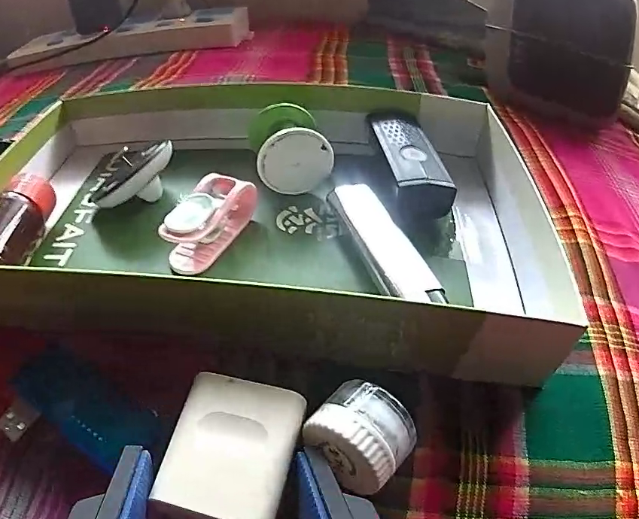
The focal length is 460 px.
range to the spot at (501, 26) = 29.4 centimeters.
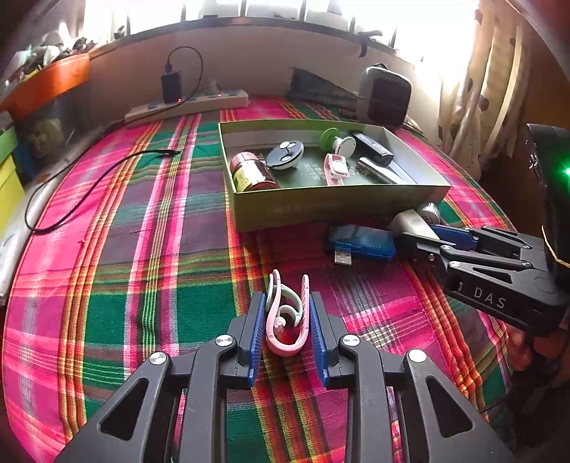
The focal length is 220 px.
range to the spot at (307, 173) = 22.1 centimeters.
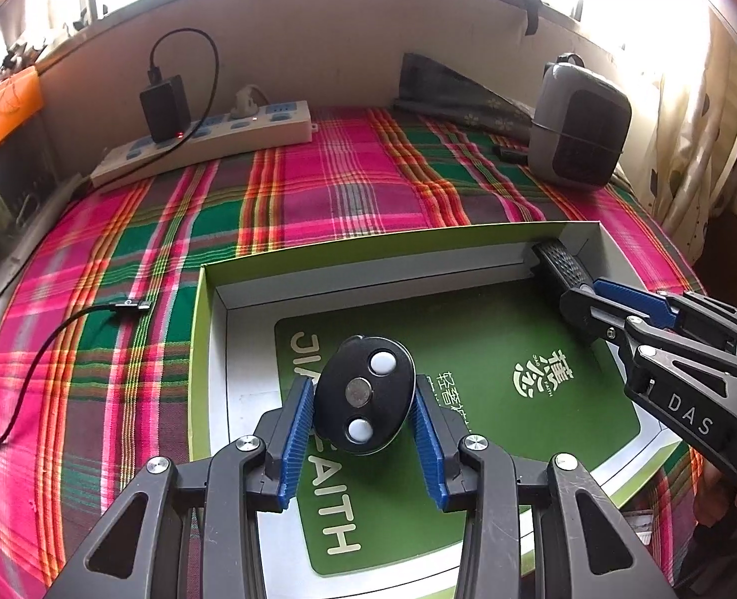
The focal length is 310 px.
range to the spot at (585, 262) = 18.2 centimeters.
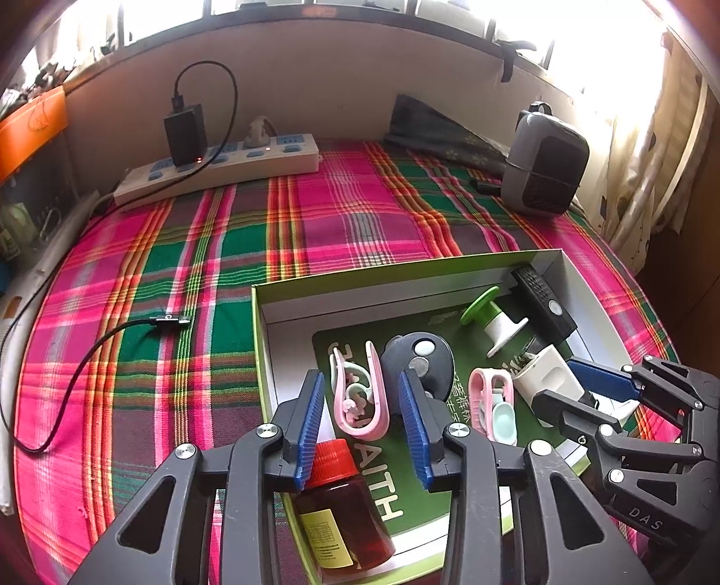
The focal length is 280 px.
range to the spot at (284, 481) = 6.5 centimeters.
